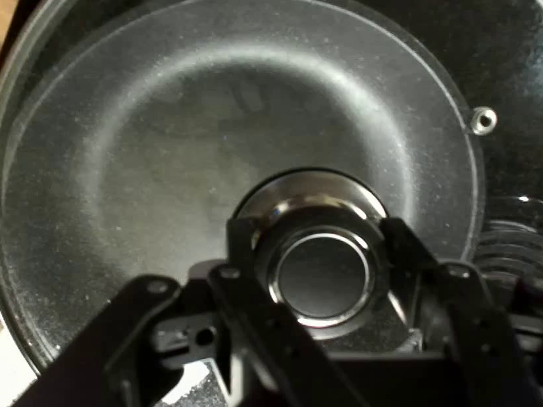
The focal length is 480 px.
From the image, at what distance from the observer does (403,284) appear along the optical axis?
0.507 feet

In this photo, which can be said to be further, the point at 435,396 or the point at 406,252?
the point at 406,252

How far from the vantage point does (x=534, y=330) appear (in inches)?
4.71

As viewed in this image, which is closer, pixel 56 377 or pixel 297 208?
pixel 56 377

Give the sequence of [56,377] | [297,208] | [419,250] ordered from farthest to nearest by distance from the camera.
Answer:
[297,208], [419,250], [56,377]

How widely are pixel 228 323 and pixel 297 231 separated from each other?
6.2 cm

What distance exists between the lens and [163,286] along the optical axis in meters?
0.115

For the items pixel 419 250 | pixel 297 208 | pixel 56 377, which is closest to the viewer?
pixel 56 377

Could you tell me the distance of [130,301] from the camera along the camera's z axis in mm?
109

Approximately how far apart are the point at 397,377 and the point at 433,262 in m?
0.053

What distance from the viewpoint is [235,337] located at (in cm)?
10.0

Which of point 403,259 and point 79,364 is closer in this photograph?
point 79,364

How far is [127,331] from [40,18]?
0.494ft

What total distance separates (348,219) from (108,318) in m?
0.089

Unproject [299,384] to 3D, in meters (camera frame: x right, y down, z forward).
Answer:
(0.004, 0.029, 0.078)

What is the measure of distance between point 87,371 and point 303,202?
9.9 centimetres

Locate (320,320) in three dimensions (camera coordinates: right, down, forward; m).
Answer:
(0.016, 0.040, 0.166)

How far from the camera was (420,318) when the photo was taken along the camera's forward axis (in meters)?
0.142

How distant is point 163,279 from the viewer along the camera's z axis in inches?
4.68

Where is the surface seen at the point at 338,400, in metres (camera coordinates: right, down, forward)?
(0.010, 0.030, 0.075)

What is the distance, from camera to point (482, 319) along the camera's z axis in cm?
10.2

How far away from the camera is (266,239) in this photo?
16.4 cm

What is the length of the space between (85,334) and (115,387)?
16 millimetres
